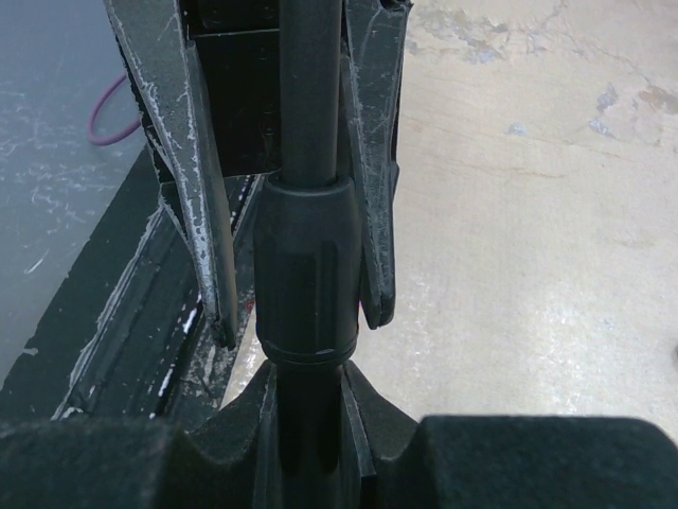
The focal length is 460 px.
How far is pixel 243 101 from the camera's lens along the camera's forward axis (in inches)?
6.02

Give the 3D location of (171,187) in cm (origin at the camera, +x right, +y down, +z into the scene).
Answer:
(-5.6, -2.3, 15.2)

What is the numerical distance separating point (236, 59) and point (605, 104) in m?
0.398

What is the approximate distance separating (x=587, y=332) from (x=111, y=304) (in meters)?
0.330

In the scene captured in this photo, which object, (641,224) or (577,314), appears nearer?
(577,314)

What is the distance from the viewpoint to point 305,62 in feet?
0.270

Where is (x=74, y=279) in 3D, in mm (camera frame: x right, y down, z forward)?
(-203, 19, 342)

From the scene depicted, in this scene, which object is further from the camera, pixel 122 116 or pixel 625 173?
pixel 122 116

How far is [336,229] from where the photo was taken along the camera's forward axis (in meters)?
0.092

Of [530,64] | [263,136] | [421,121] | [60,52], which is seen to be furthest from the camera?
[60,52]

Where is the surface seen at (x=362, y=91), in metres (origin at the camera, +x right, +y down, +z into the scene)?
(0.006, -0.040, 0.113)

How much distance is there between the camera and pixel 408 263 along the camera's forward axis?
0.343 metres

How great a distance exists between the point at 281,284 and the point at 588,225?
327mm

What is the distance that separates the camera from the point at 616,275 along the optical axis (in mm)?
328

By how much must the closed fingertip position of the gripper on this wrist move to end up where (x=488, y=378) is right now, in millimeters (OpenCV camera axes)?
(104, 40, 148)

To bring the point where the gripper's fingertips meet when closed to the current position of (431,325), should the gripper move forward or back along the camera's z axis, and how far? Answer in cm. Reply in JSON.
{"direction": "forward", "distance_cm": 17.0}

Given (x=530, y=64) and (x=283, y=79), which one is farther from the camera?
(x=530, y=64)

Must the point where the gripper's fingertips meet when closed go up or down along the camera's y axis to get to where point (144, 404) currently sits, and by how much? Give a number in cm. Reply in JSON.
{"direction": "down", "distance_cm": 6.0}

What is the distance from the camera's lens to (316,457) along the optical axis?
0.358ft

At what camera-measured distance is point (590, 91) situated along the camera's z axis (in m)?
0.434

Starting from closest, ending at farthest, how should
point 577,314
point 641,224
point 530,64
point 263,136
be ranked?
point 263,136 < point 577,314 < point 641,224 < point 530,64

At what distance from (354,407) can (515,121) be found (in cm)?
38.9

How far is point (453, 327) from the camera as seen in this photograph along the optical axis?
31.4 centimetres

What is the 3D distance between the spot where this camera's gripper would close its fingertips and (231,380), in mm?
175

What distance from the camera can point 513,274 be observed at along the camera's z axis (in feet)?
1.093

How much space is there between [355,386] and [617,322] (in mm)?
268

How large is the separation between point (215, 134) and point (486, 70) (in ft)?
1.255
